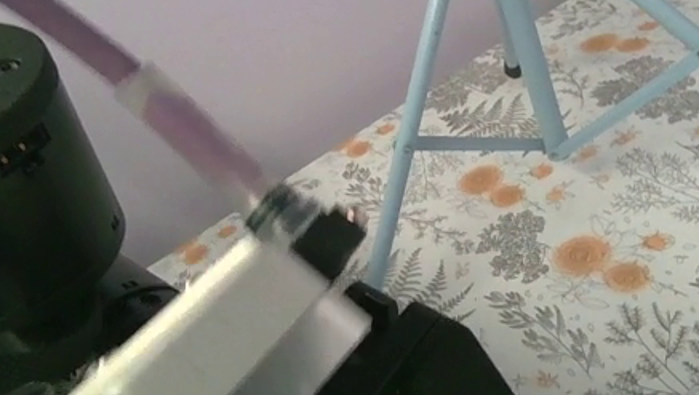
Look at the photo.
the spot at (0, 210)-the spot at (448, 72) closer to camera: the spot at (0, 210)
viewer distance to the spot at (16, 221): 16 cm
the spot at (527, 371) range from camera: 44 cm
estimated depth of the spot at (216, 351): 11 cm
